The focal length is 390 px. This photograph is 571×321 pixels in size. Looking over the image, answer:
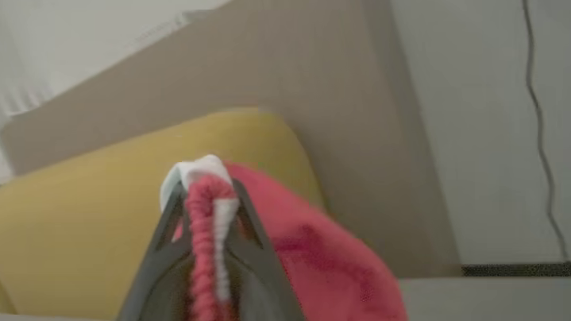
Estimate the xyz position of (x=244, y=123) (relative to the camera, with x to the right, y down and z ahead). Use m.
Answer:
(-0.079, -0.072, 0.752)

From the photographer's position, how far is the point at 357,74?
2.658 ft

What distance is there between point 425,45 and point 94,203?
0.857 m

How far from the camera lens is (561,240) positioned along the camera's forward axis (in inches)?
40.95

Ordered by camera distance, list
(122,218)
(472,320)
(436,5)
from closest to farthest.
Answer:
(472,320), (122,218), (436,5)

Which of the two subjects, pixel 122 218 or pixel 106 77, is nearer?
pixel 122 218

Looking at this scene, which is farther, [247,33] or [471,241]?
[471,241]

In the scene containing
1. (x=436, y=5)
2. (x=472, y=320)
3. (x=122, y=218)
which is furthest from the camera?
(x=436, y=5)

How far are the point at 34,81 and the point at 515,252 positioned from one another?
1.882 m

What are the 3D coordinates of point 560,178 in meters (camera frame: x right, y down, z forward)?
(0.617, 0.041, 0.999)

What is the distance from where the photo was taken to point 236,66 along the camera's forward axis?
0.898 metres

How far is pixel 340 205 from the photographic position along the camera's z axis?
91.1 centimetres

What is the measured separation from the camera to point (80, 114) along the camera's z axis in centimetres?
117.6

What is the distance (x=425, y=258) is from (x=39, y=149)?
1.338m

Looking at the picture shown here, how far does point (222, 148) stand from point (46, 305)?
0.861 m

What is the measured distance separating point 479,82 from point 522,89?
0.086m

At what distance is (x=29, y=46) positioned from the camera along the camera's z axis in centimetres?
154.1

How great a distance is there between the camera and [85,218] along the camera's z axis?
82.0cm

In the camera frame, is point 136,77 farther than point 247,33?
Yes

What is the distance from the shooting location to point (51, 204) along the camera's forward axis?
2.918 feet

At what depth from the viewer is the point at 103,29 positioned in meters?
1.349

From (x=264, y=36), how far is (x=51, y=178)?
65.7cm

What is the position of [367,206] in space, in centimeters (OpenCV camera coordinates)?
(17.2, 9.9, 89.1)
